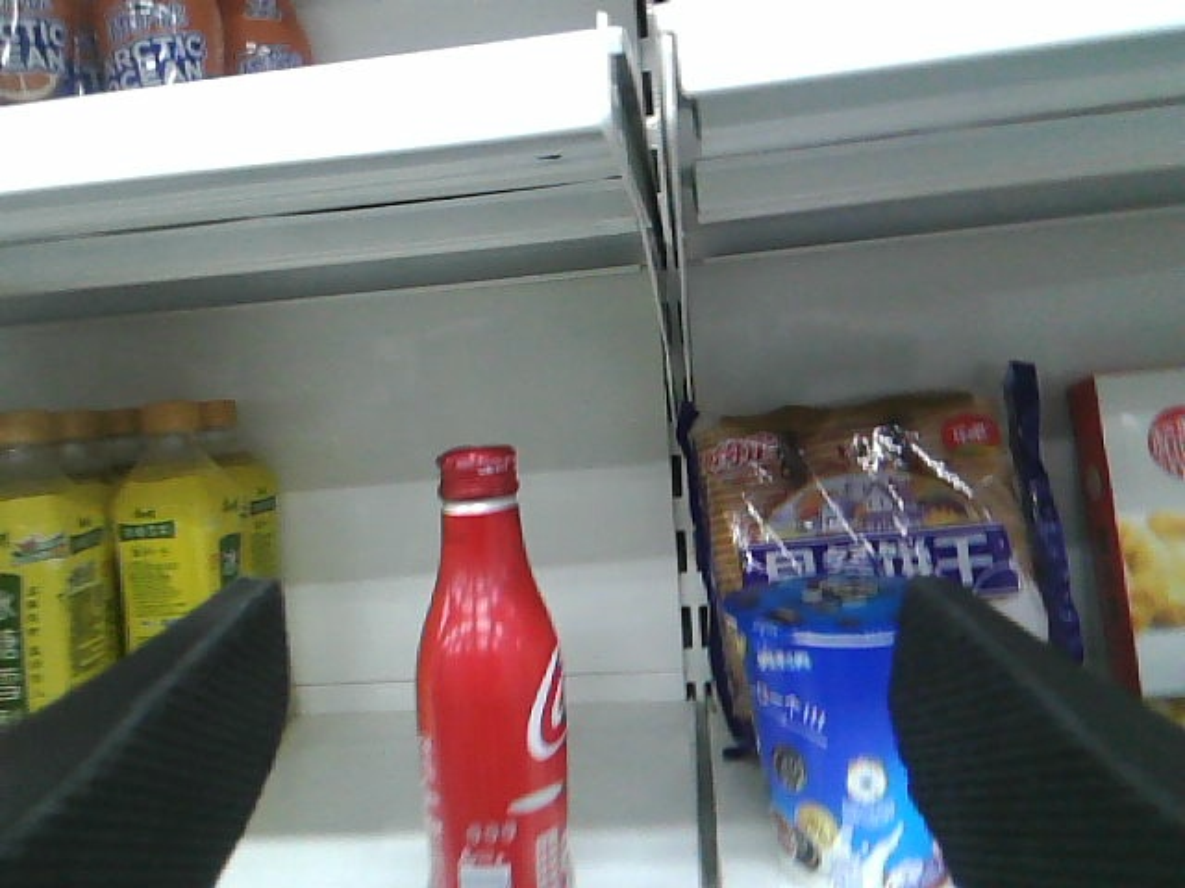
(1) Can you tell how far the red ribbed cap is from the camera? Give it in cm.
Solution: 31.8 cm
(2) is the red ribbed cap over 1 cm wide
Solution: yes
